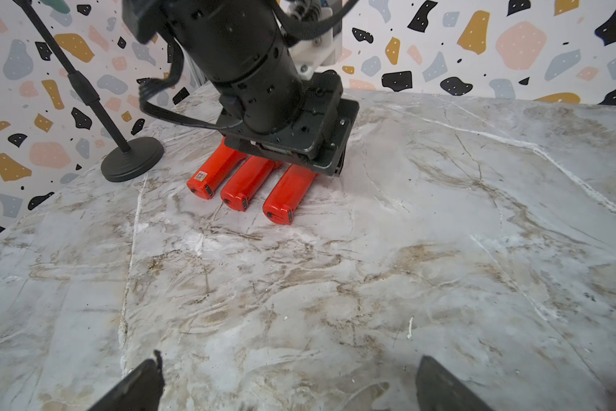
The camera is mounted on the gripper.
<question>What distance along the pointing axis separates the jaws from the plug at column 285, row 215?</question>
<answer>It's 21.5 centimetres.</answer>
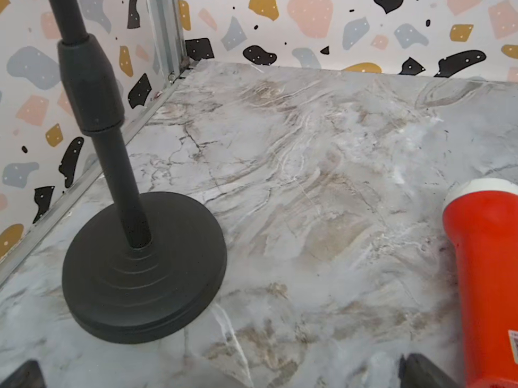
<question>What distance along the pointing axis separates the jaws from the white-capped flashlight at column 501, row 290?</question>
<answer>It's 7.4 centimetres.</answer>
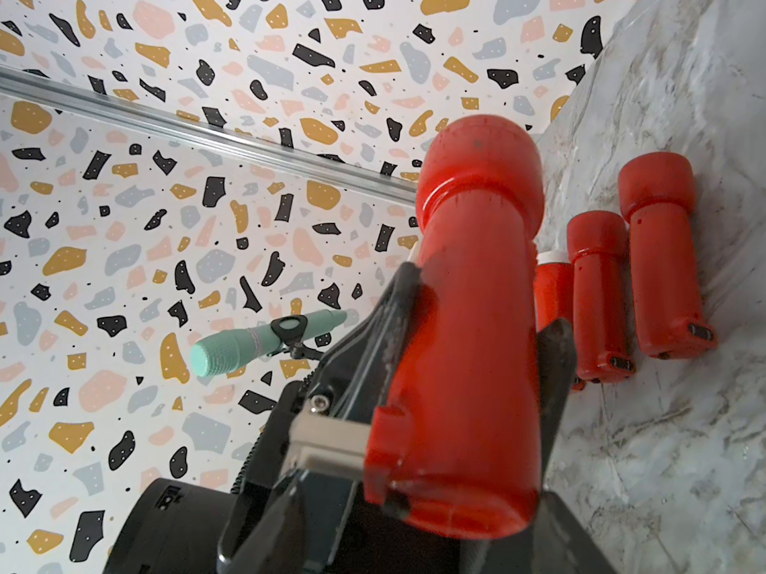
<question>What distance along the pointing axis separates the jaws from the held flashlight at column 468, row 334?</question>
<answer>It's 2.2 centimetres.</answer>
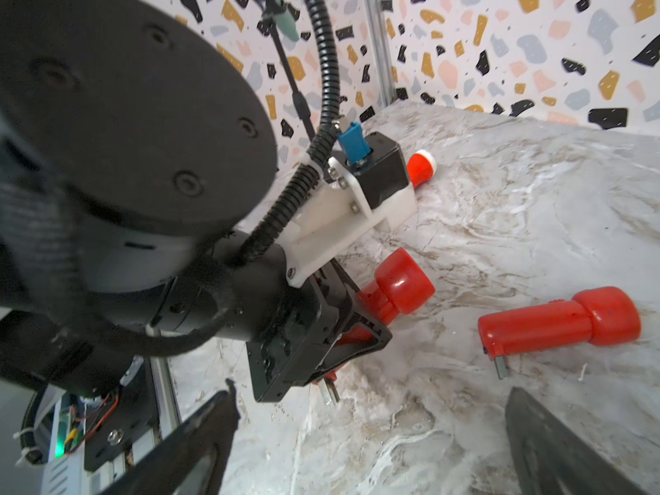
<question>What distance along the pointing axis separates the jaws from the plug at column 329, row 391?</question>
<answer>It's 8.8 centimetres.</answer>
